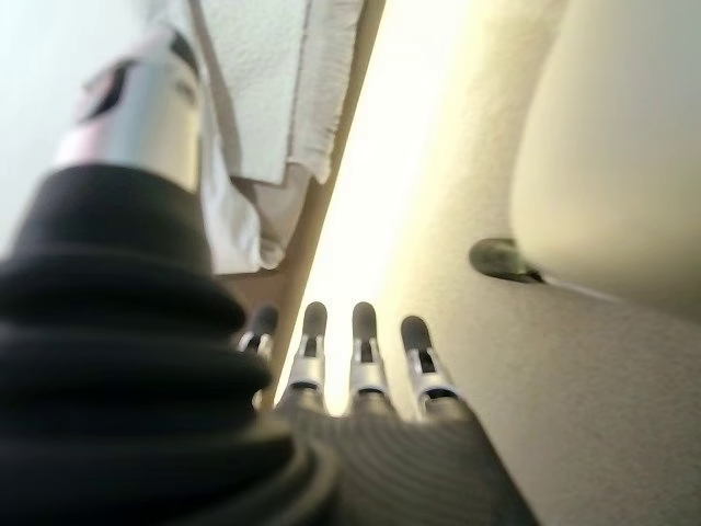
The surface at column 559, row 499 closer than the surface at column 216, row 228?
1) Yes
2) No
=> 2)
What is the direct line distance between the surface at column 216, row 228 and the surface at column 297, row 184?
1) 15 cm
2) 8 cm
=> 1)
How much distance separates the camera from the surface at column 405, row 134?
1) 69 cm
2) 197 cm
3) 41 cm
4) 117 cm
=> 1)
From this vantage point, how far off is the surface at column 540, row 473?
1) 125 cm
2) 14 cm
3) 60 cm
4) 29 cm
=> 3)
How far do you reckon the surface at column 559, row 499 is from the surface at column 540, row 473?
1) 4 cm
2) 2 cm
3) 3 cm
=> 1)
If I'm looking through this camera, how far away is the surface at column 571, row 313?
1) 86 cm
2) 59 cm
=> 2)
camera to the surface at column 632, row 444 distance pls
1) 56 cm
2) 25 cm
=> 1)
